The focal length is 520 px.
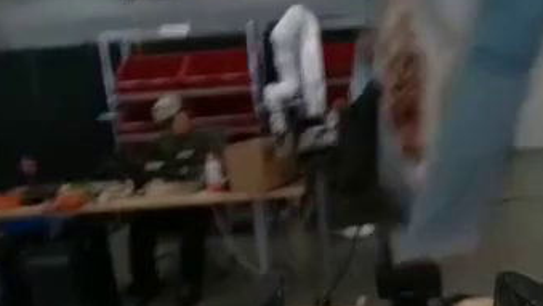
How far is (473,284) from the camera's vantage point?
2.977 metres

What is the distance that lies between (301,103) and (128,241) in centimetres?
168.5

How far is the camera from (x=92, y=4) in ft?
16.507

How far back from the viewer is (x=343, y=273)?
10.623 feet

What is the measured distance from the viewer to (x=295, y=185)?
285.7cm

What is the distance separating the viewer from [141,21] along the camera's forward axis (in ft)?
16.282

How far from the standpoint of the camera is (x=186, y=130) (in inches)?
136.53

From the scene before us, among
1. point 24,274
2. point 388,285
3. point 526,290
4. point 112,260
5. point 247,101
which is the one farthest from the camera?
point 247,101

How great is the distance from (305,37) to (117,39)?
109.95 inches

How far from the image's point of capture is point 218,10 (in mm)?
4881

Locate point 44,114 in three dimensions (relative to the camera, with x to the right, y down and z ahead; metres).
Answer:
(-1.872, -0.303, 4.726)

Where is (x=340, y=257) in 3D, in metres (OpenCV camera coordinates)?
(0.458, 0.690, 3.377)

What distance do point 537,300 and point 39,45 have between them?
542.2 cm

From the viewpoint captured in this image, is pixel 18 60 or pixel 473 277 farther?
pixel 18 60

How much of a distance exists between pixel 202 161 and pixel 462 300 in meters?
2.515

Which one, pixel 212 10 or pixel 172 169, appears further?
pixel 212 10

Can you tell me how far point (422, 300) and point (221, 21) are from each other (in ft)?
14.480

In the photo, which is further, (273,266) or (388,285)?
(273,266)

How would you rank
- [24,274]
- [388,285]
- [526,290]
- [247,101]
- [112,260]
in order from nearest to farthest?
[526,290]
[388,285]
[24,274]
[112,260]
[247,101]

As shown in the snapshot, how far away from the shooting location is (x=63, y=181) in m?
3.512

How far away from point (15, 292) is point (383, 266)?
2832 mm

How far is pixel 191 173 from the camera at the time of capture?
125.35 inches

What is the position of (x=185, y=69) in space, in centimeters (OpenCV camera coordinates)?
(-69.7, -68.2, 458.9)
